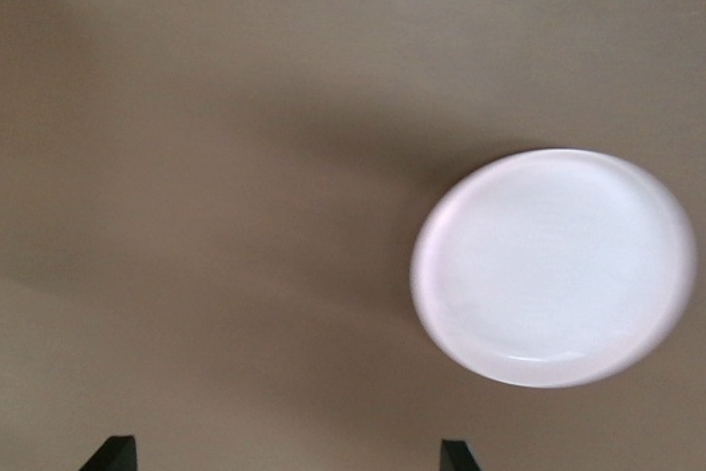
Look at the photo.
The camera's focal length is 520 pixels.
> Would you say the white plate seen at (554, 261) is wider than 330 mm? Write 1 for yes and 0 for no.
0
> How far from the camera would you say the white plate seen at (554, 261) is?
379 mm
